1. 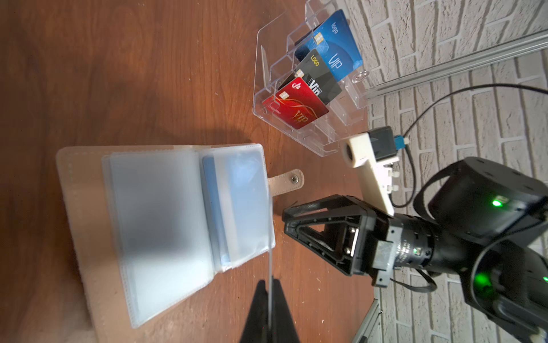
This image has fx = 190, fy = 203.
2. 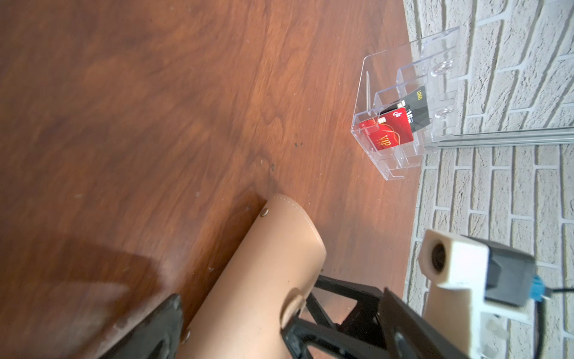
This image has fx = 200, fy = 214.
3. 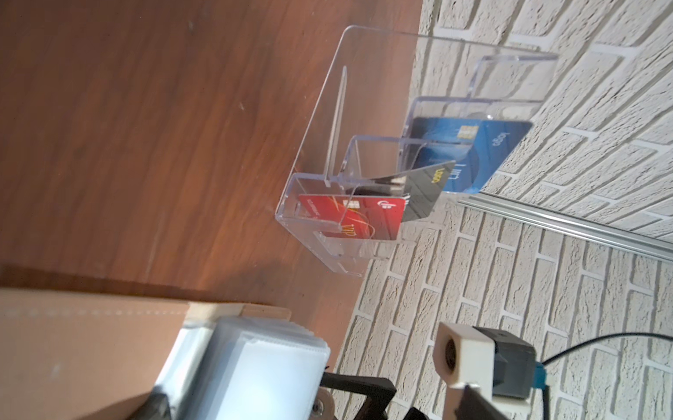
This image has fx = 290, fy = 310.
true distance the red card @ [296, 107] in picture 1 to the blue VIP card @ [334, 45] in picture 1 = 0.076 meters
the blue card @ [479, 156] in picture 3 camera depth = 0.170 meters
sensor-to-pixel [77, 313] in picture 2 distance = 0.081 meters
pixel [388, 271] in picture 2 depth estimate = 0.475 meters
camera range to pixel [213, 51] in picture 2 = 0.120 meters
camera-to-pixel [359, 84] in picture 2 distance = 0.271 meters
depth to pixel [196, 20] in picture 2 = 0.111 meters
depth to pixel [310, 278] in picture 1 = 0.318 meters
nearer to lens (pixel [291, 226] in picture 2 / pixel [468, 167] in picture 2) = Pixel [291, 226] in picture 2
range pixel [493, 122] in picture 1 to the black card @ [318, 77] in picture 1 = 0.707 meters
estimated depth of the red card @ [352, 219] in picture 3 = 0.166 meters
